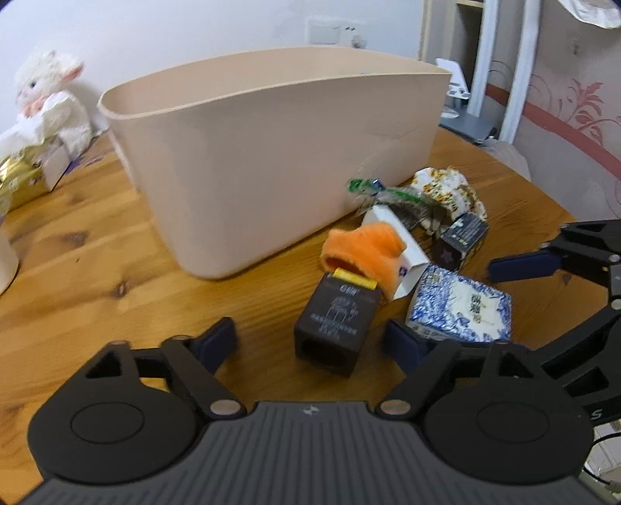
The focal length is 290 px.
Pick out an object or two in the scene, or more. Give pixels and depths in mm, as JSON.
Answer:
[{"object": "dark box", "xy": [337, 322], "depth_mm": 129}, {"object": "beige bin", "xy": [271, 155], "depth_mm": 137}, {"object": "table", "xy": [97, 249], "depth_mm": 206}]

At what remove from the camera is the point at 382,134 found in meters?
0.19

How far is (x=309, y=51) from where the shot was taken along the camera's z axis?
309 mm

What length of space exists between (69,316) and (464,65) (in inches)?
44.52

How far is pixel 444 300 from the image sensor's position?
14.9cm

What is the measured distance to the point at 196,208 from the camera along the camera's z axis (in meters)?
0.13

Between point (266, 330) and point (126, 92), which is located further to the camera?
point (126, 92)

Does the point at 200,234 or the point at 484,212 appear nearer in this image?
the point at 200,234

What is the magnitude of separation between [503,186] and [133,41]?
2.224ft

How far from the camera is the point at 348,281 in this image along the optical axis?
146mm

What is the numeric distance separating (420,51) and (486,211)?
0.77 m

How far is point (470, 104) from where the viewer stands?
677 millimetres

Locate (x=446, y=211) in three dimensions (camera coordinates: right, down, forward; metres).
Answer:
(0.102, -0.032, 0.200)

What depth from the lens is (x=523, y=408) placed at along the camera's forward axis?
48 millimetres

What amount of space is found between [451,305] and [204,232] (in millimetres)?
140

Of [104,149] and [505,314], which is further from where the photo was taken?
[104,149]

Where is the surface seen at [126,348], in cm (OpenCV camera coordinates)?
(-6.5, 3.3, 8.3)

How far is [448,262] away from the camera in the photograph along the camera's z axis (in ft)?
0.63
